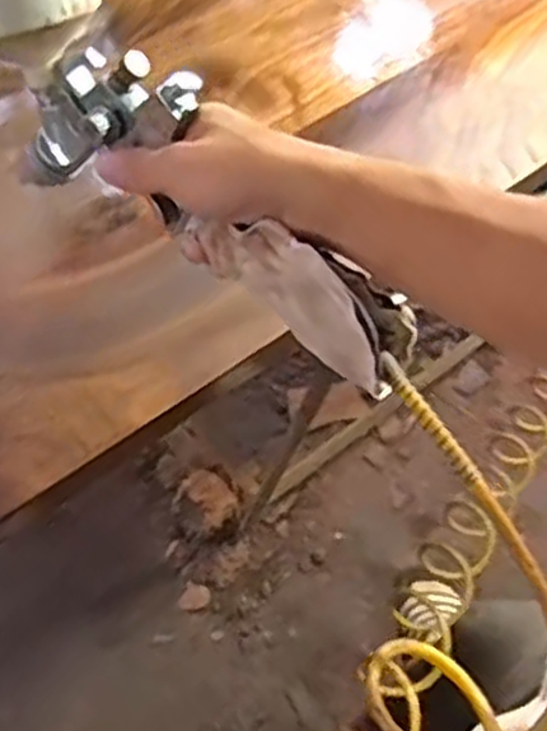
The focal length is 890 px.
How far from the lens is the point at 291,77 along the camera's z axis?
2.594 feet

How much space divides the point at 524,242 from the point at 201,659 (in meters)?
1.19

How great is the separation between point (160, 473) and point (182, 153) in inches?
44.76

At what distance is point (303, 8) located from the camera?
822mm

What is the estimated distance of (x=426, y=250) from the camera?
42.4cm

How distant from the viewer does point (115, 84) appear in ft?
1.55

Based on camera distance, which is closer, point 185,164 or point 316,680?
point 185,164

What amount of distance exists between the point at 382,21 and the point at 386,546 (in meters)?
0.97

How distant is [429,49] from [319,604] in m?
0.97

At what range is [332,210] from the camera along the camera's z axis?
1.420 ft

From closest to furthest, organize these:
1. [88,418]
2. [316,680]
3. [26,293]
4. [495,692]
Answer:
[88,418]
[26,293]
[495,692]
[316,680]

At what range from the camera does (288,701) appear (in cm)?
142.8

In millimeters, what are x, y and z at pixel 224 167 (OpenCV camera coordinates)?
(-25, -98, 441)

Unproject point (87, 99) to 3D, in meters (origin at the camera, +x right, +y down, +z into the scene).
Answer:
(-0.106, -0.151, 0.500)

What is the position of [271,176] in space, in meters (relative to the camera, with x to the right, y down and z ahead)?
(-0.001, -0.092, 0.435)

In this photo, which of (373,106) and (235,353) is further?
(373,106)

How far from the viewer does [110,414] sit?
0.61 metres

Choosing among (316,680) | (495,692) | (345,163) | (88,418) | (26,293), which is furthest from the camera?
(316,680)

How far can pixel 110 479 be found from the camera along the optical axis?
1.52 m

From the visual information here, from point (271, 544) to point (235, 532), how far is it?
0.217ft

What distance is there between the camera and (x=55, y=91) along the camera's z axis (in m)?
0.51

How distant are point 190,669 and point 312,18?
1.03 m

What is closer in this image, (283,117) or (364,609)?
(283,117)
